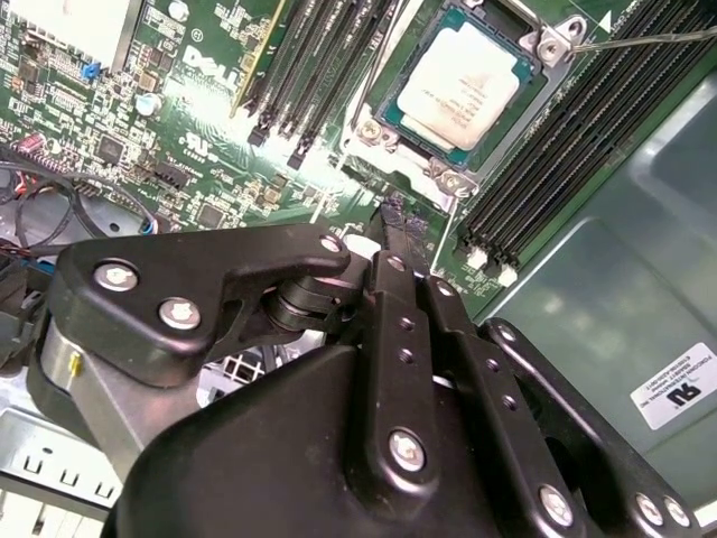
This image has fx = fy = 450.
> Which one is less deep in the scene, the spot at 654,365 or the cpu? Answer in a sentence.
Measured from the camera, the closer of the spot at 654,365 and the cpu is the spot at 654,365.
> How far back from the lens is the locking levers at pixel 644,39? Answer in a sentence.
From where the picture was taken, the locking levers at pixel 644,39 is about 14.9 cm away.
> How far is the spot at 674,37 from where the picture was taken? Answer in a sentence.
The spot at 674,37 is at a depth of 14.0 cm.
